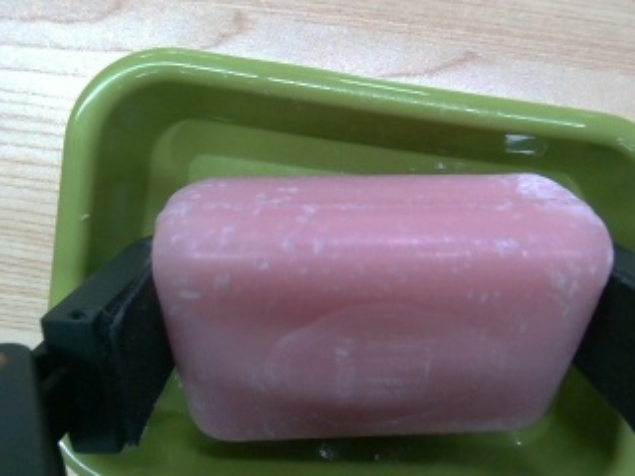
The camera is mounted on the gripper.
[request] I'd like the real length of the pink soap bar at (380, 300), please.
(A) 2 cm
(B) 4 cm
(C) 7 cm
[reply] C
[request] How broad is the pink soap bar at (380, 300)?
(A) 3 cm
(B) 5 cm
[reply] B
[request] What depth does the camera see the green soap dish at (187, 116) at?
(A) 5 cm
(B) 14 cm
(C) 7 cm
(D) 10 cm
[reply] D
